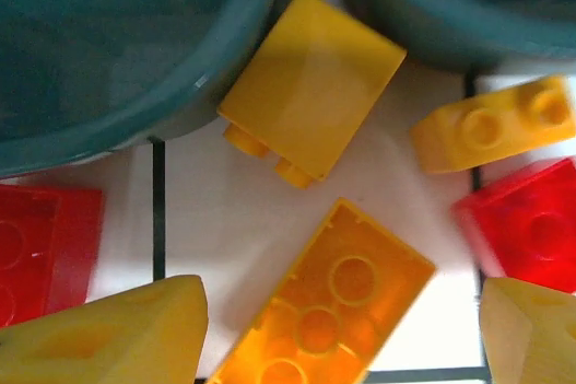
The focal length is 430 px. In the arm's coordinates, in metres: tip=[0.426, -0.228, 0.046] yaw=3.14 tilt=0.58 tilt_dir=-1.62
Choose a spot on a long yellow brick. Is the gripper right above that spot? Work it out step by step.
Long yellow brick: pixel (317, 313)
Spot straight below the gripper: (340, 279)
Offset right in the picture ≈ -0.006 m
Offset up in the picture ≈ -0.009 m
Picture right, in the arm's axes = (cos(yaw), sin(yaw)) = (cos(3.14), sin(3.14)) = (-1.000, 0.002)
Picture up, in the arm's axes = (-sin(yaw), cos(yaw)) = (-0.002, -1.000)
Move = offset right · picture right + offset up · picture up = -0.006 · (-1.000, 0.002) + (-0.009) · (-0.002, -1.000) = (0.006, 0.009) m
New position = tip + move = (0.426, -0.228) + (0.006, 0.009) = (0.432, -0.219) m
Distance to move = √(0.006² + 0.009²) = 0.011 m
Lined up (within 0.02 m)? 0.011 < 0.02, so yes
